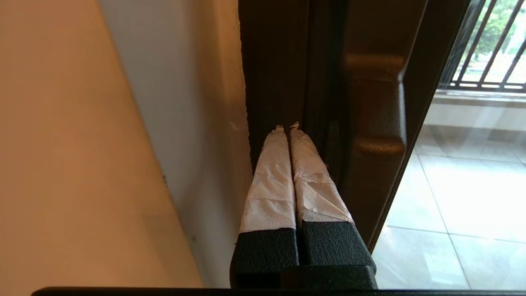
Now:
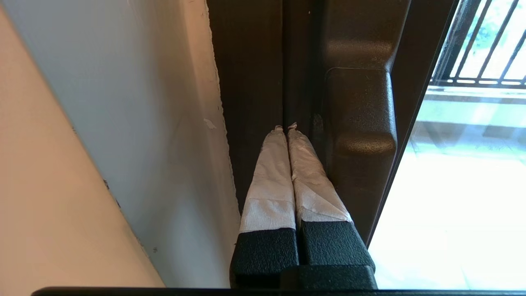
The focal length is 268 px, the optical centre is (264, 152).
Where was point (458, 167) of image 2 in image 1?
[506, 191]
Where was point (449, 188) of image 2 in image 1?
[494, 212]
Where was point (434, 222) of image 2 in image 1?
[472, 245]
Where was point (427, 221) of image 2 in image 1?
[465, 243]
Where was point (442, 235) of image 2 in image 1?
[481, 260]
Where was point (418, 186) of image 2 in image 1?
[458, 205]
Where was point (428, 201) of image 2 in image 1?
[468, 222]
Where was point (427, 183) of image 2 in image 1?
[468, 203]
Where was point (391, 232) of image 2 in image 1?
[424, 249]
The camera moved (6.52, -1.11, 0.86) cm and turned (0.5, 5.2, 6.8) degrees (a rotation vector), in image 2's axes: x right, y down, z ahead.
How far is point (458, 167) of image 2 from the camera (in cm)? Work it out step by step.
In image 1: (506, 191)
Lens distortion: small
Corrected for the turn = (506, 191) rotated by (-0.5, -5.2, -6.8) degrees = (468, 165)
Disparity in x = 468 - 458 = 10 px
Pixels from centre = 468 - 264 = 204 px
Depth = (focal length * move right - pixels from centre * move ahead) / disparity = (268 * 6.52 - 204 * 0.86) / 10 = (1747.36 - 175.44) / 10 = 1571.92 / 10 = 157.2 cm
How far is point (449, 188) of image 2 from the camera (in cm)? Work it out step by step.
In image 1: (494, 212)
Lens distortion: small
Corrected for the turn = (494, 212) rotated by (-0.5, -5.2, -6.8) degrees = (460, 186)
Disparity in x = 460 - 449 = 11 px
Pixels from centre = 460 - 264 = 196 px
Depth = (focal length * move right - pixels from centre * move ahead) / disparity = (268 * 6.52 - 196 * 0.86) / 11 = (1747.36 - 168.56) / 11 = 1578.8 / 11 = 143.5 cm
